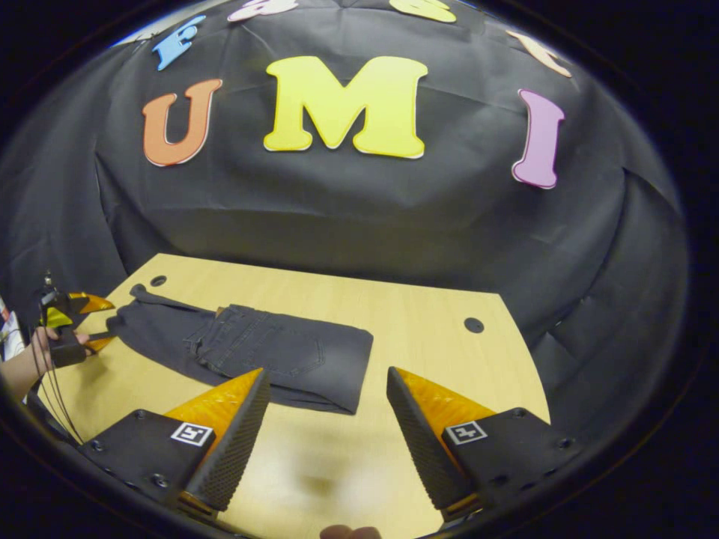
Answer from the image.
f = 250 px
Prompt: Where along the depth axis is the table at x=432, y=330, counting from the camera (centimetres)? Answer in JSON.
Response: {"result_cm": 51.3}

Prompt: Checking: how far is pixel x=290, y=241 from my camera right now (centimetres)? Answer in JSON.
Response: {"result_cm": 60.2}

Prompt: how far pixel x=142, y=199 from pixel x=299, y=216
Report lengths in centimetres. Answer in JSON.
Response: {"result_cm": 48.9}

